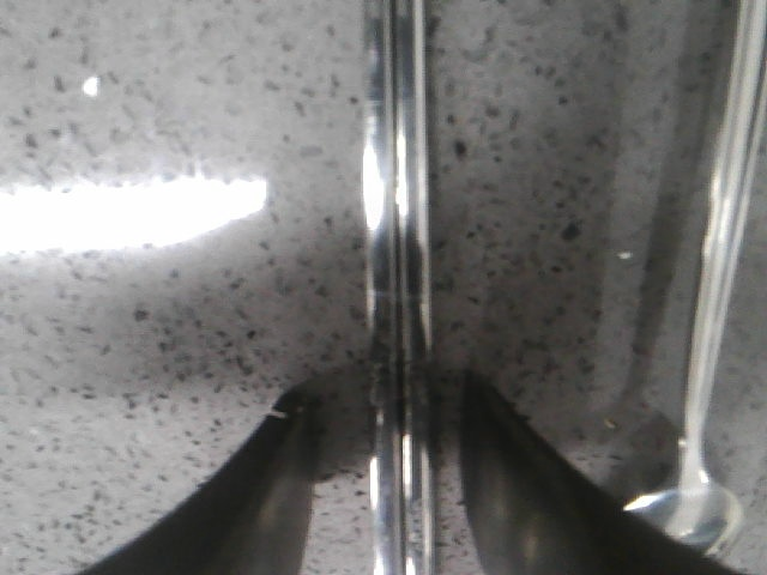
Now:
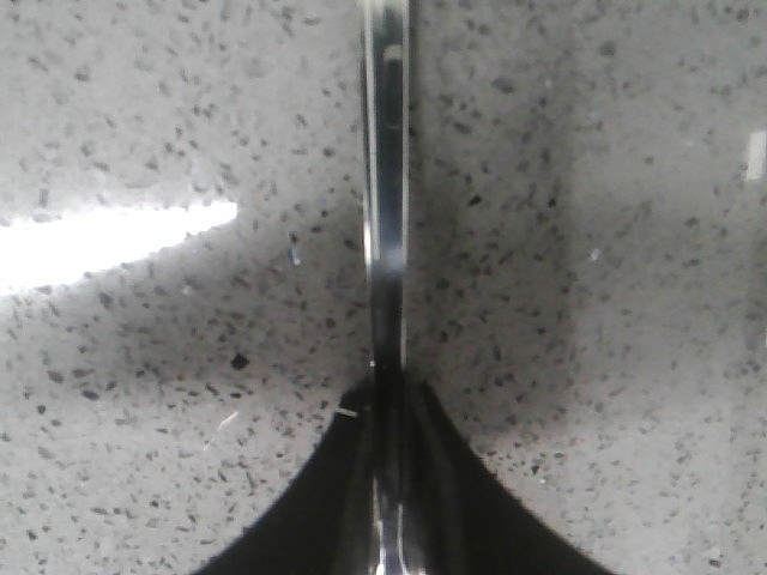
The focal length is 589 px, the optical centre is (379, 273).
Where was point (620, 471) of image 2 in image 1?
out of view
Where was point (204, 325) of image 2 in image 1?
[548, 187]
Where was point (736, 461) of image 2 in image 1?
out of view
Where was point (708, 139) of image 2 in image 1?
out of view
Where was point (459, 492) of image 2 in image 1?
on the gripper
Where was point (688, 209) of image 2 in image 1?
out of view
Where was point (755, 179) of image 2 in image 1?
out of view
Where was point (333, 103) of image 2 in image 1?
out of view
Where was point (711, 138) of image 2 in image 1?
out of view
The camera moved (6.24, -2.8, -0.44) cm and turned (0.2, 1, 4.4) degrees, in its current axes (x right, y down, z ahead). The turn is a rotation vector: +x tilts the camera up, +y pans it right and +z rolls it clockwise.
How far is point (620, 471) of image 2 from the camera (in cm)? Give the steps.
Match in image 1: out of view, so can't triangulate
Estimated depth ≈ 13.9 cm
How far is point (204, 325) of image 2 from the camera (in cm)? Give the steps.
Match in image 1: (548, 187)
Lens distortion: small
With the camera's turn undone = (548, 187) rotated by (-0.2, -1, -4.4) degrees = (530, 177)
Shift in x = 530 - 204 = 326 px
Pixels from centre = 530 - 379 = 151 px
Depth = (focal length * move right - pixels from centre * move ahead) / shift = (589 * 6.24 - 151 * (-0.44)) / 326 = (3675.36 - (-66.44)) / 326 = 3741.8 / 326 = 11.5 cm
